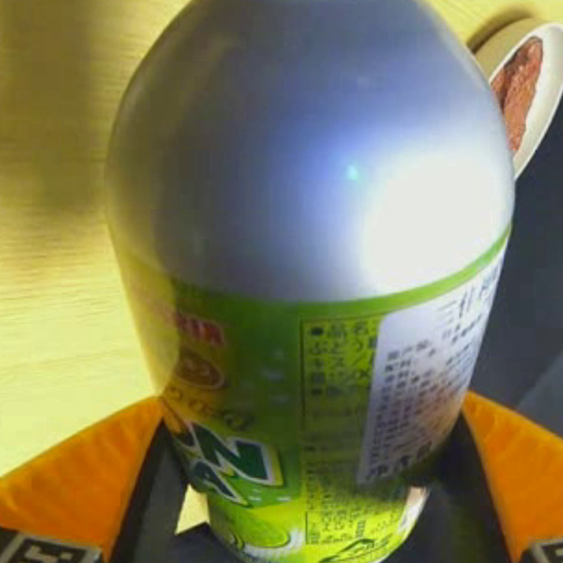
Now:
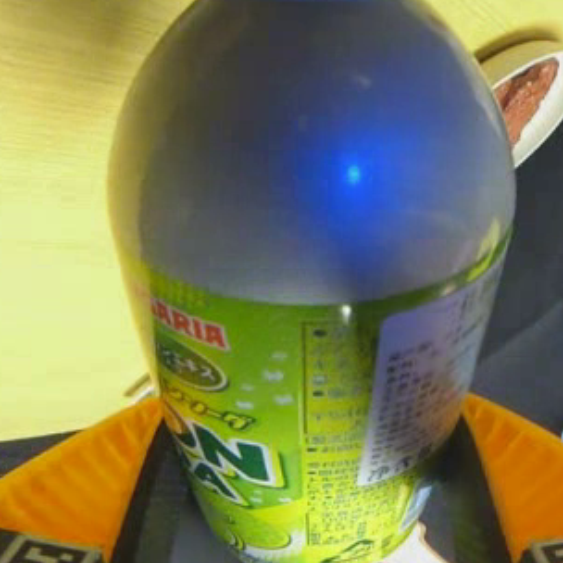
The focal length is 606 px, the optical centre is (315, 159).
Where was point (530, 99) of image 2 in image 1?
[525, 84]
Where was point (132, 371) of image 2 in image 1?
hidden
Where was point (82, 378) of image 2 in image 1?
hidden
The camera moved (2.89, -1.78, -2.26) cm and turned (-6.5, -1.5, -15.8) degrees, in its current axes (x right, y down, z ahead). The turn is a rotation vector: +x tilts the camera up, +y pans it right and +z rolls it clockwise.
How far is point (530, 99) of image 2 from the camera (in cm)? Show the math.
In image 1: (525, 84)
Lens distortion: too large to triangulate
Depth by eye ≈ 52.0 cm
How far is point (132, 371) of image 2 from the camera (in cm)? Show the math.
In image 1: hidden, so can't triangulate
Depth by eye ≈ 55.8 cm
